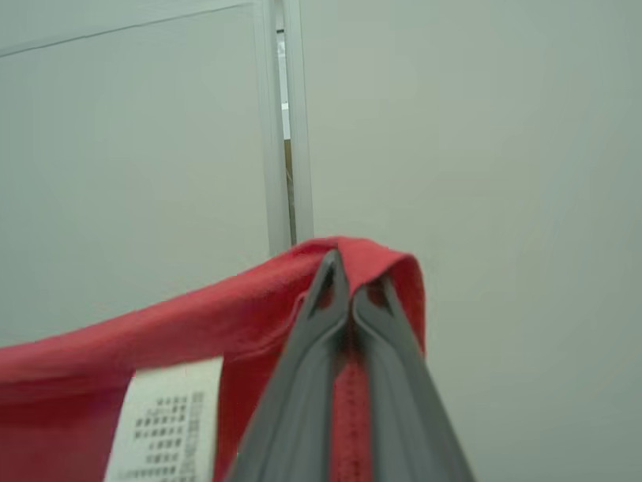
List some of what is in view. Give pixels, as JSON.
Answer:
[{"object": "white care label", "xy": [168, 430]}]

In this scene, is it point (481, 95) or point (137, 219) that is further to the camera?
point (137, 219)

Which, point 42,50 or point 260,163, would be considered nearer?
point 260,163

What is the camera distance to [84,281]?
2.485 ft

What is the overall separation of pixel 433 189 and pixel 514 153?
0.131 meters

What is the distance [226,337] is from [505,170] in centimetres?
55.8

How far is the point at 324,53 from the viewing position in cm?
62.9

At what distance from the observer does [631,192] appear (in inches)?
21.62

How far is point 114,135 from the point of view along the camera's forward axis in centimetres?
72.8

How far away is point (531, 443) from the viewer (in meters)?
0.589

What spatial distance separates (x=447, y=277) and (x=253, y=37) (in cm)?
51.8

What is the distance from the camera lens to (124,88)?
2.356ft

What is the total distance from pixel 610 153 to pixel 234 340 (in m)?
0.637

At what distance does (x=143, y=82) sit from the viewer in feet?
2.327

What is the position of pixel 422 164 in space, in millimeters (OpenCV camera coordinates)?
(160, -121, 607)

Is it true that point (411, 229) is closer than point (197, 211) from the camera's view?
Yes

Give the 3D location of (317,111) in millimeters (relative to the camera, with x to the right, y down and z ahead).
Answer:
(-6, -215, 638)

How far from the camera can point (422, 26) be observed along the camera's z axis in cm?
59.5
